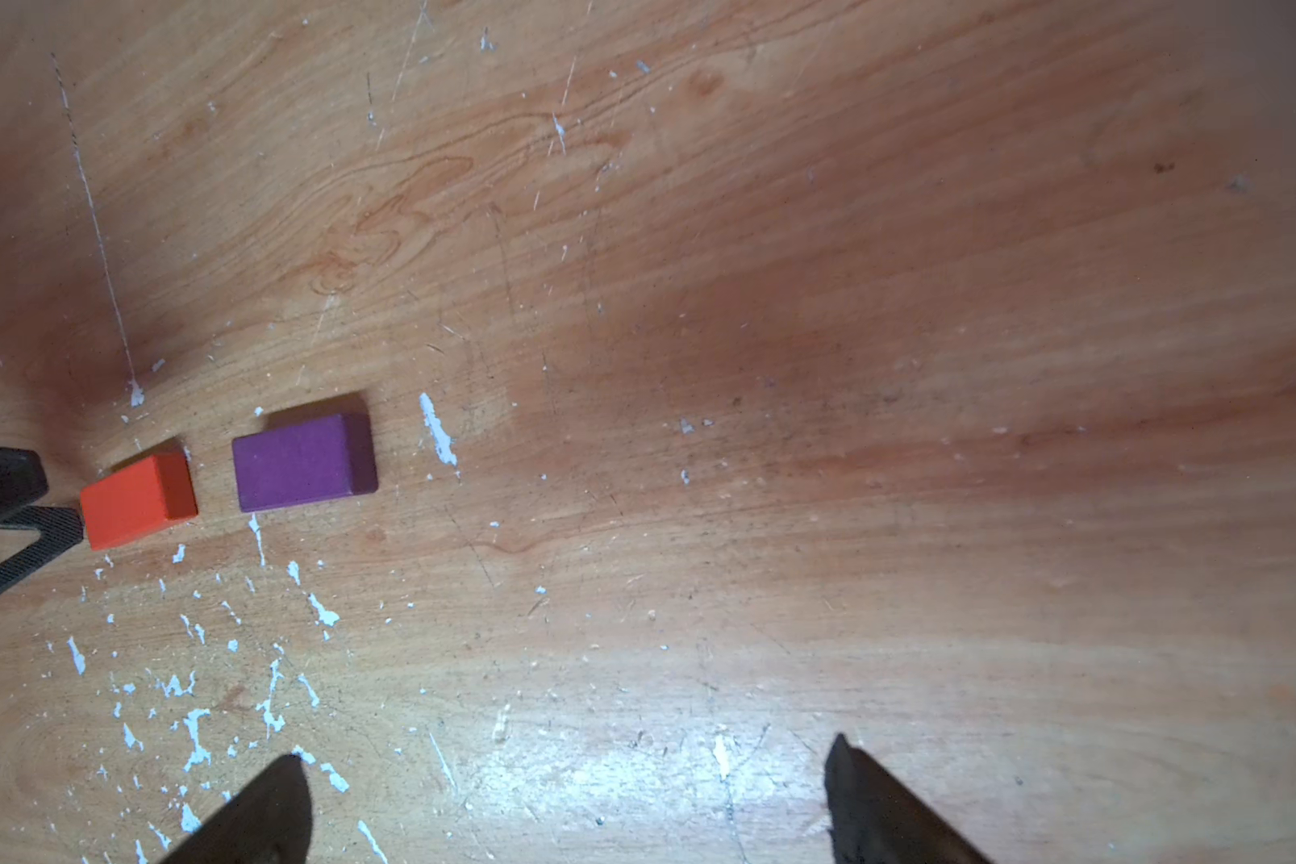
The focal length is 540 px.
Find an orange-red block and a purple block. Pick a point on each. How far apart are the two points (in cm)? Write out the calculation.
Orange-red block: pixel (136, 502), depth: about 24.9 cm
Purple block: pixel (308, 461), depth: about 20.6 cm
Difference across the image: about 10.1 cm
Depth difference = 24.9 - 20.6 = 4.3 cm
Distance = sqrt(difference across the image^2 + depth difference^2) = sqrt(10.1^2 + 4.3^2) = 11.0 cm
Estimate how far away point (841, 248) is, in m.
0.15
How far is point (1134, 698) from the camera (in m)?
0.13
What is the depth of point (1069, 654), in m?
0.14
